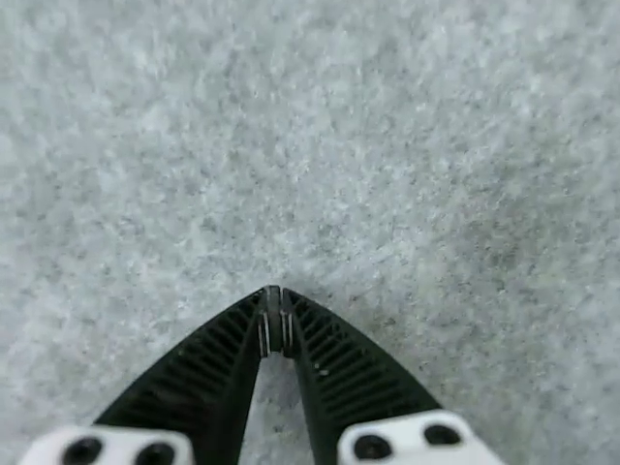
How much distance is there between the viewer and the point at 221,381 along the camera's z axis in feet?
0.303

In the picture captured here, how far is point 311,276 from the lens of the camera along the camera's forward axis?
133mm

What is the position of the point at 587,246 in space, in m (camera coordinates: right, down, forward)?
(0.089, 0.006, 0.137)

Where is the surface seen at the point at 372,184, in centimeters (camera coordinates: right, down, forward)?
(2.1, -1.3, 12.9)

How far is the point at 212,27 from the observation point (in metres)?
0.119

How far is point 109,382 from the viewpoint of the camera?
13.2 cm

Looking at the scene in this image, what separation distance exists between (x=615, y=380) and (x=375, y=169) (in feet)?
0.356

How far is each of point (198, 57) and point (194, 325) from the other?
0.076 metres

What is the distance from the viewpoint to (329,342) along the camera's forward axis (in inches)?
4.05

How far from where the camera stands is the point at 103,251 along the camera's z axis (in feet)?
0.415

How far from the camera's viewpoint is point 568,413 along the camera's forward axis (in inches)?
5.78

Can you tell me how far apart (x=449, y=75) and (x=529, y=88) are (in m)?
0.024

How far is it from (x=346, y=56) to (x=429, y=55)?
24 millimetres

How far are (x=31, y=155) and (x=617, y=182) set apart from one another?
6.71 inches

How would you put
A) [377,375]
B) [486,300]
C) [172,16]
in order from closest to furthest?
[377,375] → [172,16] → [486,300]

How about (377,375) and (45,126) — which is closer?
(377,375)

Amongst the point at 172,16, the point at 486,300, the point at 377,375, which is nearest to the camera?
the point at 377,375

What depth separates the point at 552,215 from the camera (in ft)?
0.442

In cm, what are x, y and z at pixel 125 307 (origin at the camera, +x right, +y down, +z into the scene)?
(-5.1, 2.3, 12.9)

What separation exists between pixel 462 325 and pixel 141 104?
11.6cm

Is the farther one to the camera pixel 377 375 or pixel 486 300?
pixel 486 300

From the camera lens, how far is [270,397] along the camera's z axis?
137 millimetres

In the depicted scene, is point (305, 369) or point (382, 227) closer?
point (305, 369)
